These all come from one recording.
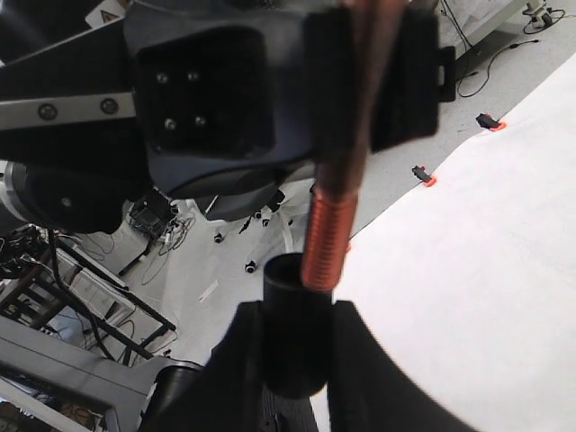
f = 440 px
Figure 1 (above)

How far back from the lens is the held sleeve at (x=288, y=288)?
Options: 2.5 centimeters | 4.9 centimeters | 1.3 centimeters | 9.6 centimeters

9.6 centimeters

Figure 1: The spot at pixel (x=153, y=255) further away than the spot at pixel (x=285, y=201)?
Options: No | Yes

Yes

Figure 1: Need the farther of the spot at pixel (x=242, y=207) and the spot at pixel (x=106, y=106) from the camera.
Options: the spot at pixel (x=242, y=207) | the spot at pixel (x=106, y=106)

the spot at pixel (x=242, y=207)

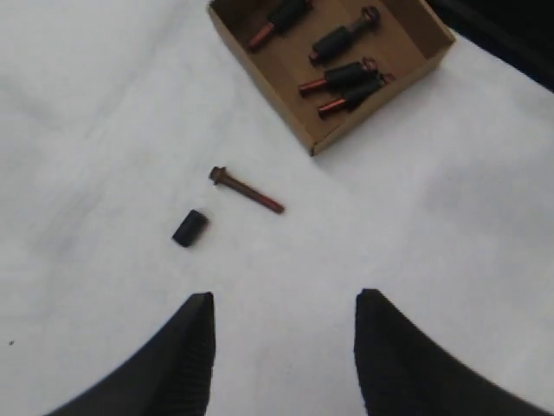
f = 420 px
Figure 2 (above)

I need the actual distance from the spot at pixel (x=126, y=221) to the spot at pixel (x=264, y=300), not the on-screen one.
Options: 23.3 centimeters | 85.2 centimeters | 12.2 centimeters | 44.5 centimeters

12.2 centimeters

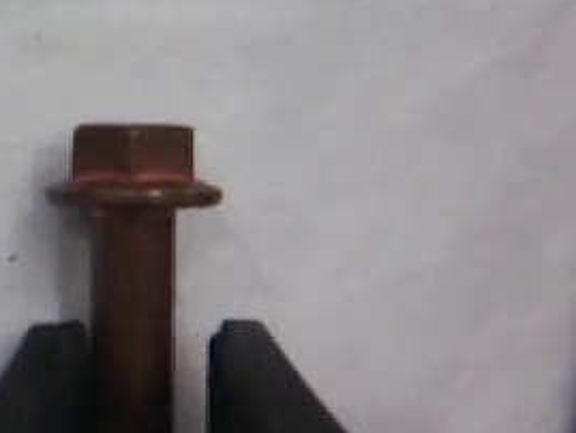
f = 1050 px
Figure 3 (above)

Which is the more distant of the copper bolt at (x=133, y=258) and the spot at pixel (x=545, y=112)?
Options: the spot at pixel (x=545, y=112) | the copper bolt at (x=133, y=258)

the spot at pixel (x=545, y=112)

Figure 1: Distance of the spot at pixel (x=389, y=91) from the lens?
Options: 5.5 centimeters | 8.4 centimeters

8.4 centimeters

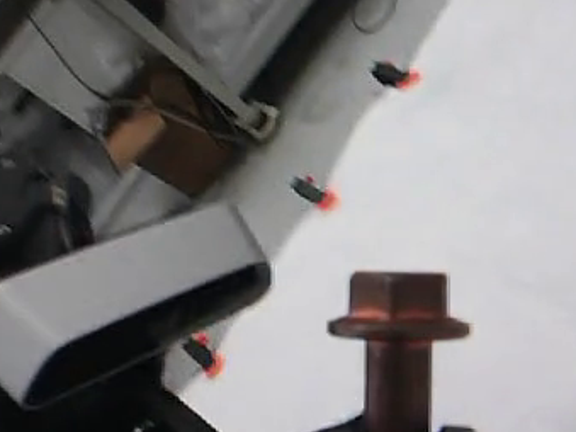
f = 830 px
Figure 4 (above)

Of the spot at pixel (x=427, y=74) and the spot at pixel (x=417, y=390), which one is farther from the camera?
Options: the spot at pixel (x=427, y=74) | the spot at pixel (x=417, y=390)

the spot at pixel (x=427, y=74)

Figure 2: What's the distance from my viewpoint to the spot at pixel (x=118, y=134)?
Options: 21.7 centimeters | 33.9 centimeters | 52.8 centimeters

33.9 centimeters

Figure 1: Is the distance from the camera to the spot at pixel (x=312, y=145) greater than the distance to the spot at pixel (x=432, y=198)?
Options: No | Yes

No

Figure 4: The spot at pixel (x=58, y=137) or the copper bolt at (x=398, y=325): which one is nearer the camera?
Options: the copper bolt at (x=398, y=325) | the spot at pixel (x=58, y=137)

the copper bolt at (x=398, y=325)

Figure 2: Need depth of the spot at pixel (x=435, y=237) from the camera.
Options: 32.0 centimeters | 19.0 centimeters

32.0 centimeters

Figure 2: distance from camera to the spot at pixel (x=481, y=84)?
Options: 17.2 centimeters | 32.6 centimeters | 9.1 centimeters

32.6 centimeters

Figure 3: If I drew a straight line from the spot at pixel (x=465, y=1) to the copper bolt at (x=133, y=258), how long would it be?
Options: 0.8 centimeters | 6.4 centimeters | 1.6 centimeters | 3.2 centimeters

6.4 centimeters

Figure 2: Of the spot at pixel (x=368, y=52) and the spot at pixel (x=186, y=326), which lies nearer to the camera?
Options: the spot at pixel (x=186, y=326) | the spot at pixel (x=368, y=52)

the spot at pixel (x=186, y=326)

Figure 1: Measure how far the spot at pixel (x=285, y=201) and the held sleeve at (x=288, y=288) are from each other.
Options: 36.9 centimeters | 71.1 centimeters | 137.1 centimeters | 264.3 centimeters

264.3 centimeters

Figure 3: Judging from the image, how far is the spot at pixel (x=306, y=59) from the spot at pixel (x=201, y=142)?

1.9 centimeters

